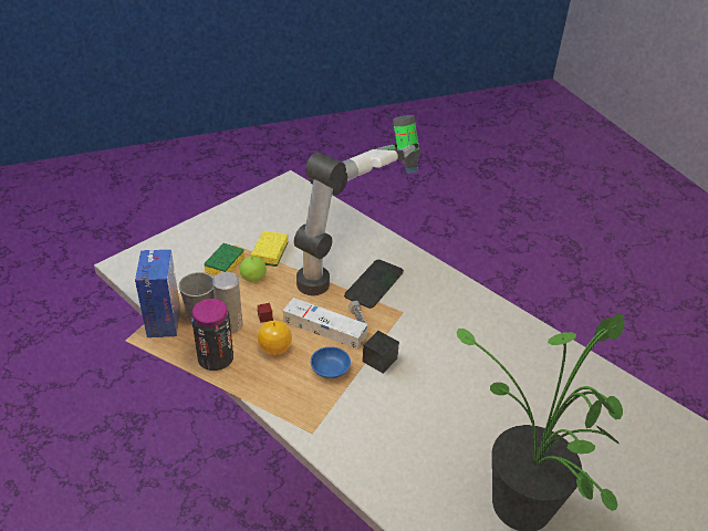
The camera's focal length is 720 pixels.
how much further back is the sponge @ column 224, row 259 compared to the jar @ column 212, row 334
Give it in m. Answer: 0.30m
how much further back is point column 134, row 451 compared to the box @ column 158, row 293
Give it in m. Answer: 0.90m
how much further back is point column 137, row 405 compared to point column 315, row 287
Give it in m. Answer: 0.88m
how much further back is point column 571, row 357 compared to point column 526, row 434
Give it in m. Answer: 0.31m
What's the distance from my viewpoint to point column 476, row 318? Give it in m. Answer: 1.57m
